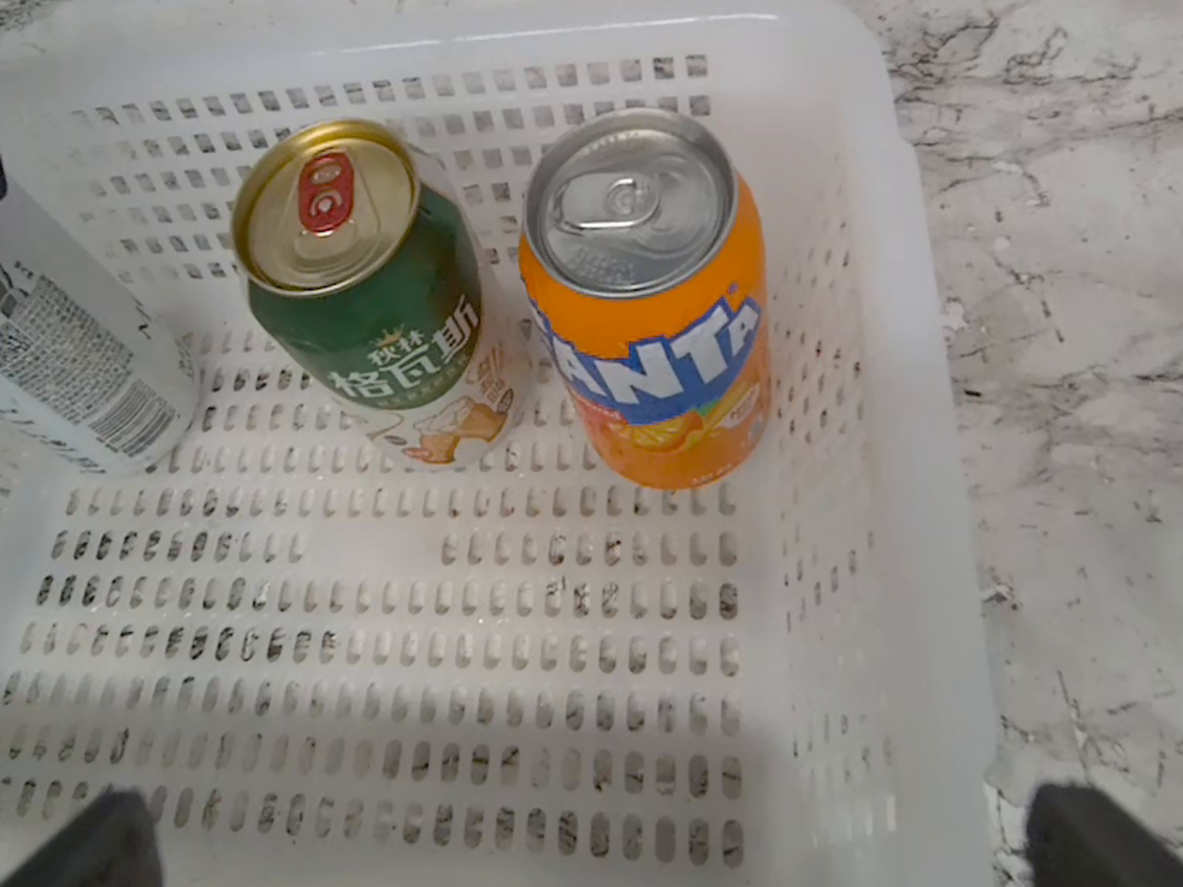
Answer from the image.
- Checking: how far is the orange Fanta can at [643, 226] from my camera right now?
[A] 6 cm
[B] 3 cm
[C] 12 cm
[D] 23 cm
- [D] 23 cm
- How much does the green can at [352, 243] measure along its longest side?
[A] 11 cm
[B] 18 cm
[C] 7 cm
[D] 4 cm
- [A] 11 cm
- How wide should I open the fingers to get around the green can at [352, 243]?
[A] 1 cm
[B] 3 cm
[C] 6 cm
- [C] 6 cm
